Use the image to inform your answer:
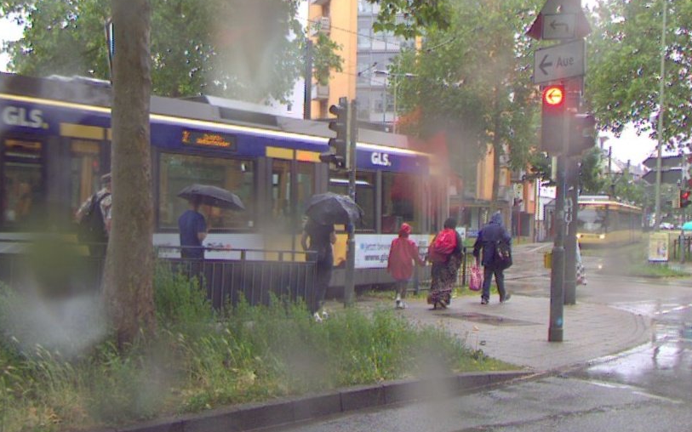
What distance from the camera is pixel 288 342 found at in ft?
26.0

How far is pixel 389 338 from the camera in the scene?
28.5ft

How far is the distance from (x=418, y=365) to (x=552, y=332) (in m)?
3.60

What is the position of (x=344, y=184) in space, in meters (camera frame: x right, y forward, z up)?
(-0.06, 14.51, 0.51)

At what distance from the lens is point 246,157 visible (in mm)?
14105

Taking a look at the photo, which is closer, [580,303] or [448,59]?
[580,303]

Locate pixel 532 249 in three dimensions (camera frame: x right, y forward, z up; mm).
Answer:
(2346, 11188, -416)

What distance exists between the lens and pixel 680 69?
41.6 m

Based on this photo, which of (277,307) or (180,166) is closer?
(180,166)

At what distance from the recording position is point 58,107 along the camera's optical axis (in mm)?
11051

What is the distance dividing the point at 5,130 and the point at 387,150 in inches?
353

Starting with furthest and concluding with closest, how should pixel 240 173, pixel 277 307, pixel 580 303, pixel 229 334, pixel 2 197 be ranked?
pixel 580 303
pixel 240 173
pixel 2 197
pixel 277 307
pixel 229 334

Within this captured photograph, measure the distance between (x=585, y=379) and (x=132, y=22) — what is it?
5.18m

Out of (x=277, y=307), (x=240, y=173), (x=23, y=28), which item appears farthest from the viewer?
(x=23, y=28)

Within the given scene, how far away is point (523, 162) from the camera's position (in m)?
11.2

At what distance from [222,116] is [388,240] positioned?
3540 mm

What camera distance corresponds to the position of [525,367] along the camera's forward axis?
8.66 m

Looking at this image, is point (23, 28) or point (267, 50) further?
point (267, 50)

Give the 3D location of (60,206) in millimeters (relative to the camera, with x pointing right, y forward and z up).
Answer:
(-3876, 11005, 133)

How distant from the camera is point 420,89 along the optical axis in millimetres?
55978

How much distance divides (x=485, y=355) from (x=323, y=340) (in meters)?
1.68

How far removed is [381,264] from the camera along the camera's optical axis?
1481cm

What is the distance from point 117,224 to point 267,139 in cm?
782
